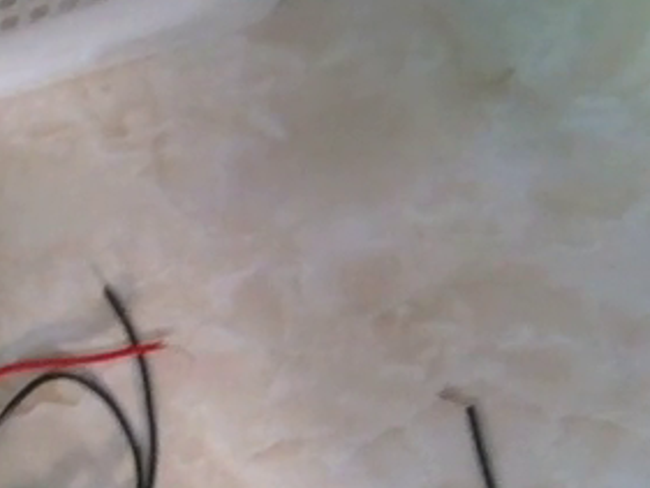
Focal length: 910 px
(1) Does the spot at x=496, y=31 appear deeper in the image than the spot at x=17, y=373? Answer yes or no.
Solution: no
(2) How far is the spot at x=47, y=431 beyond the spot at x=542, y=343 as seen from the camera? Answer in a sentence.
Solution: From the viewpoint, the spot at x=47, y=431 is farther than the spot at x=542, y=343 by approximately 62 millimeters.
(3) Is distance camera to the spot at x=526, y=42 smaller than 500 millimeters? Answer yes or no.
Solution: yes
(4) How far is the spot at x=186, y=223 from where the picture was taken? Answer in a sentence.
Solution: Seen from the camera, the spot at x=186, y=223 lies at a depth of 352 millimeters.
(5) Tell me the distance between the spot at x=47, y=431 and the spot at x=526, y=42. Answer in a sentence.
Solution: The spot at x=47, y=431 and the spot at x=526, y=42 sit about 237 millimeters from each other.
